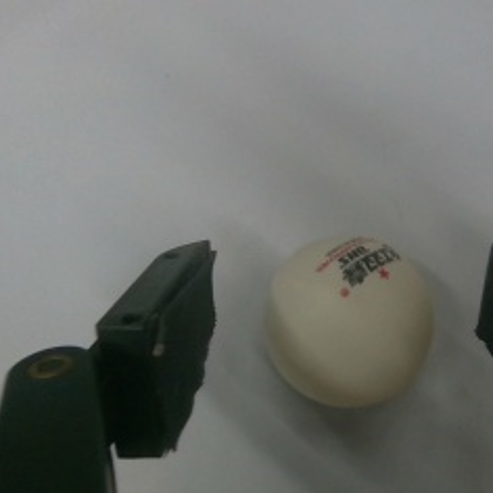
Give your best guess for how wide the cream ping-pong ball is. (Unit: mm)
Roughly 35 mm.
